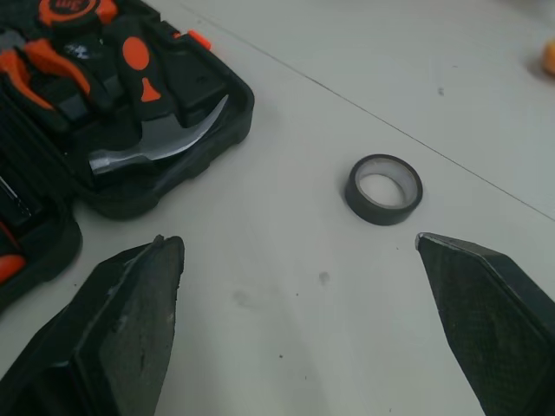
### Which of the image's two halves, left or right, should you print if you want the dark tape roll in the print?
right

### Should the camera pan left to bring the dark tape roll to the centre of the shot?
no

